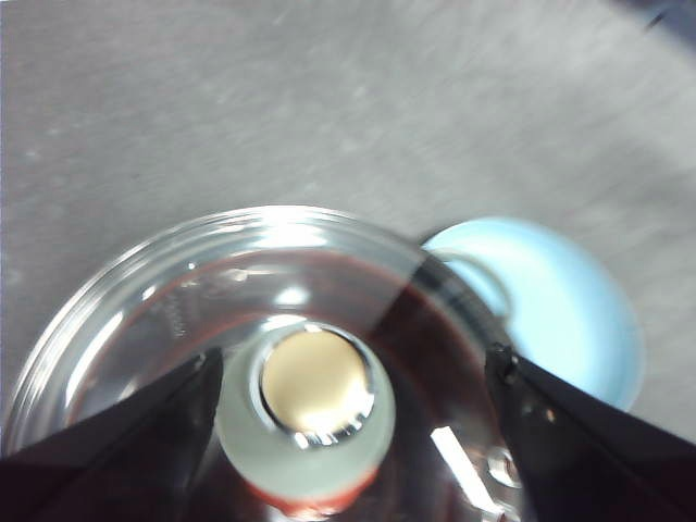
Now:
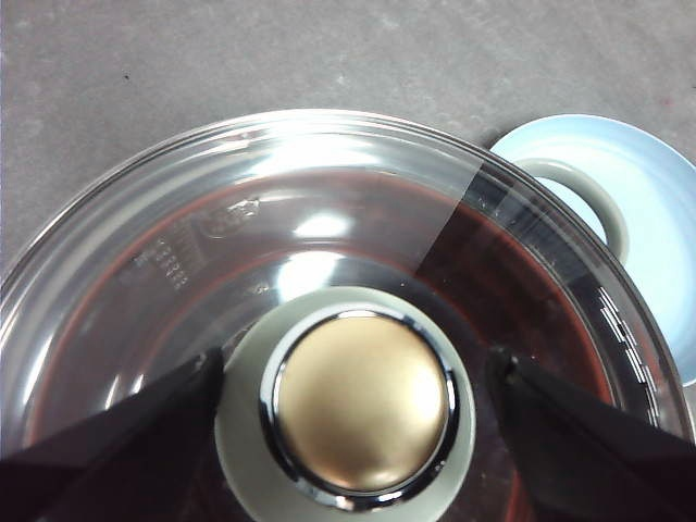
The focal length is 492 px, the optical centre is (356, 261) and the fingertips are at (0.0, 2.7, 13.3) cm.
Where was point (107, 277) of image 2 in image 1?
[128, 322]
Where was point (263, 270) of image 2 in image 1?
[246, 327]
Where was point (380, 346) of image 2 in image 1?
[328, 349]
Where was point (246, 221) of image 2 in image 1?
[235, 287]
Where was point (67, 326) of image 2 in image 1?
[97, 358]
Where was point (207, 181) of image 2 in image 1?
[209, 253]
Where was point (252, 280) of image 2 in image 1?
[237, 333]
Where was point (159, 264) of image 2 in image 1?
[167, 315]
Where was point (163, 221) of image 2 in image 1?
[174, 282]
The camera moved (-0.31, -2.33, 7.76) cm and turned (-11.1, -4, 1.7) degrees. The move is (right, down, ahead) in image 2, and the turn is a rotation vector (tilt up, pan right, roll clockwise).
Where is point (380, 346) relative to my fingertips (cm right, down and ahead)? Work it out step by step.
Match in image 1: (328, 349)
Lens distortion: small
Without the rotation = (328, 349) rotated by (11.1, 4, -1.7) degrees = (364, 253)
Disparity in y = 253 − 346 = -93 px
Pixels from centre = 253 − 261 = -8 px
Depth = (focal length × move down − pixels from centre × move ahead) ÷ disparity = (492 × (-2.33) − (-8) × 7.76) ÷ (-93) = (-1146.36 − (-62.08)) ÷ (-93) = -1084.28 ÷ (-93) = 11.7 cm
Right of the camera = (x − centre x) × depth ÷ focal length = (380 − 356) × 11.7 ÷ 492 = 0.6 cm
Down from the camera = (y − centre y) × depth ÷ focal length = (346 − 261) × 11.7 ÷ 492 = 2.0 cm
Offset = (right, down, depth) − fingertips = (0.6, 2.0, 11.7) − (0.0, 2.7, 13.3) = (0.6, -0.7, -1.6) cm
Is that point where the fingertips would close? maybe
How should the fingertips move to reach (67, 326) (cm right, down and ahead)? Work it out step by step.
Match in image 1: (97, 358)
Lens distortion: small
Without the rotation = (97, 358) rotated by (11.1, 4, -1.7) degrees = (145, 267)
Disparity in x = 145 − 67 = 78 px
Pixels from centre = 145 − 356 = -211 px
Depth = (focal length × move right − pixels from centre × move ahead) ÷ disparity = (492 × (-0.31) − (-211) × 7.76) ÷ 78 = (-152.52 − (-1637.36)) ÷ 78 = 1484.84 ÷ 78 = 19.0 cm
Right of the camera = (x − centre x) × depth ÷ focal length = (67 − 356) × 19.0 ÷ 492 = -11.2 cm
Down from the camera = (y − centre y) × depth ÷ focal length = (326 − 261) × 19.0 ÷ 492 = 2.5 cm
Offset = (right, down, depth) − fingertips = (-11.2, 2.5, 19.0) − (0.0, 2.7, 13.3) = (-11.2, -0.2, 5.7) cm
Is that point where the fingertips would close? no
